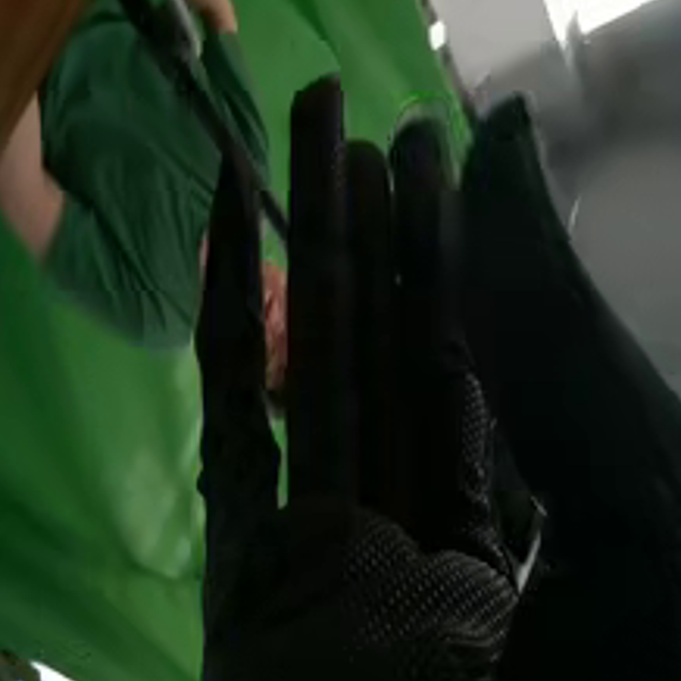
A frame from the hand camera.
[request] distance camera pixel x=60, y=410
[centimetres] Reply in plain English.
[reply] The camera is 112.3 cm from pixel x=60, y=410.
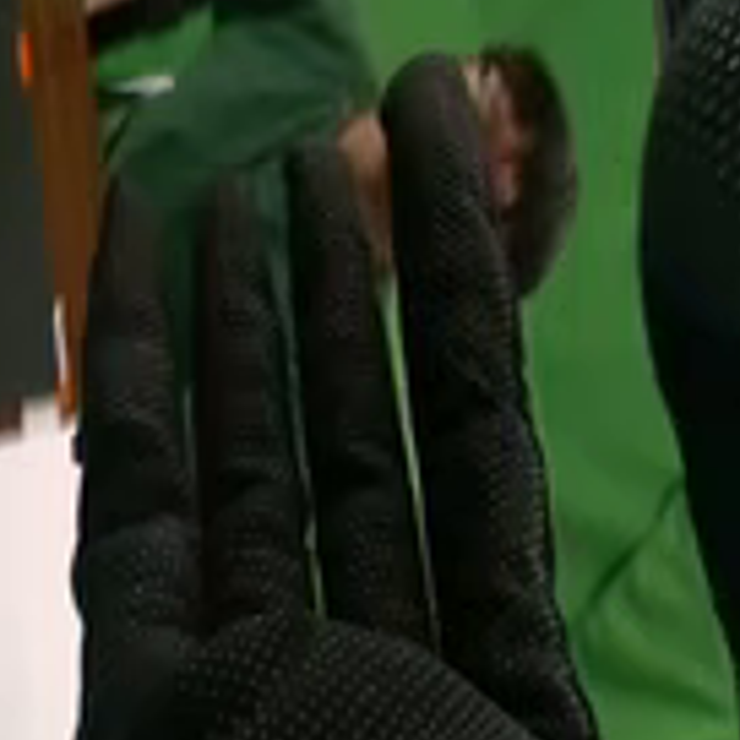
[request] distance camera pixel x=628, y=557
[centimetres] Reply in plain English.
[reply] The camera is 144.8 cm from pixel x=628, y=557.
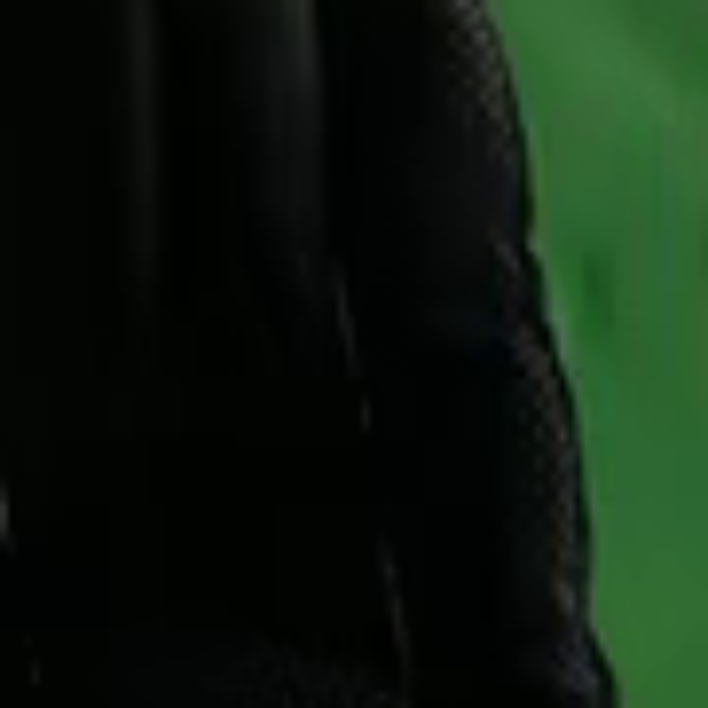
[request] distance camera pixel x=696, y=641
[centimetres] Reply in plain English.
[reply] The camera is 161.2 cm from pixel x=696, y=641.
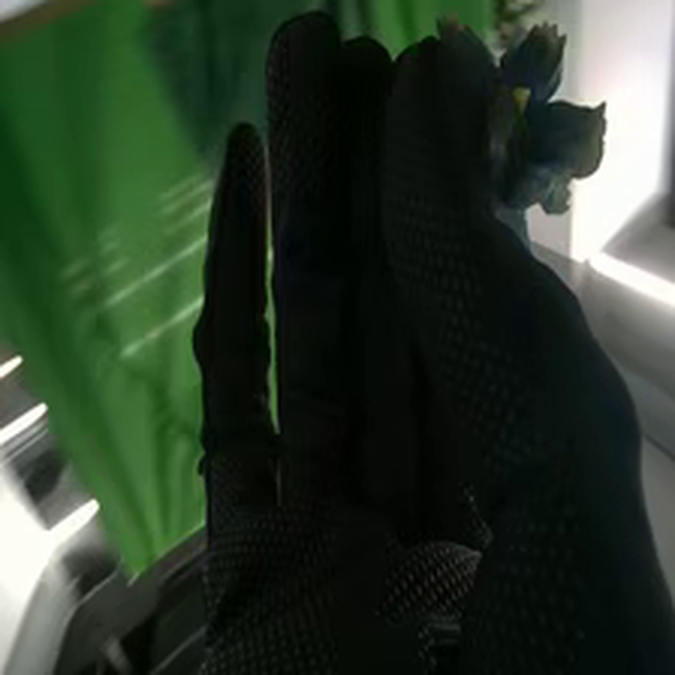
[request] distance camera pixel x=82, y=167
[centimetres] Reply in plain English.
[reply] The camera is 109.7 cm from pixel x=82, y=167.
